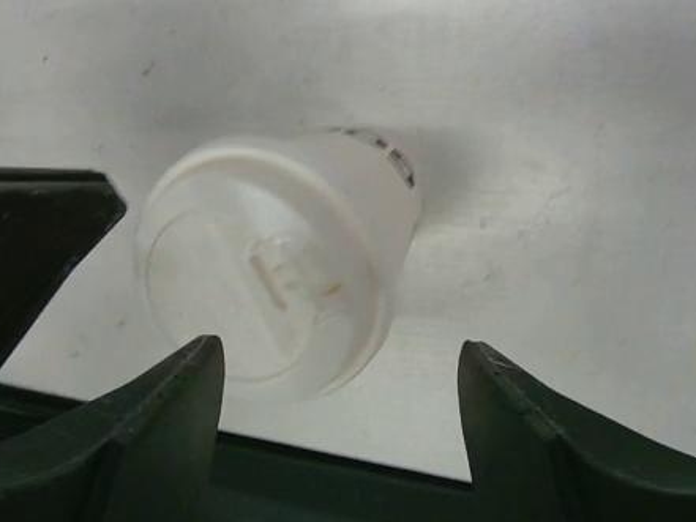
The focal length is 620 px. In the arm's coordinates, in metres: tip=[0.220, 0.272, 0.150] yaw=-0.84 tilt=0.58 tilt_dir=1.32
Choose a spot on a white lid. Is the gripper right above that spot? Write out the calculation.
White lid: pixel (256, 257)
Where the gripper would land: (383, 289)
Offset right in the picture ≈ -0.037 m
Offset up in the picture ≈ 0.008 m
Picture right, in the arm's axes = (cos(yaw), sin(yaw)) = (cos(-0.84), sin(-0.84)) = (0.667, -0.745)
Picture up, in the arm's axes = (-sin(yaw), cos(yaw)) = (0.745, 0.667)
Move = offset right × picture right + offset up × picture up = -0.037 × (0.667, -0.745) + 0.008 × (0.745, 0.667) = (-0.019, 0.033) m
Goal = tip + move = (0.220, 0.272) + (-0.019, 0.033) = (0.201, 0.305) m
Distance to move = √((-0.019)² + 0.033²) = 0.038 m
Lined up (within 0.02 m)? 0.038 ≥ 0.02, so no
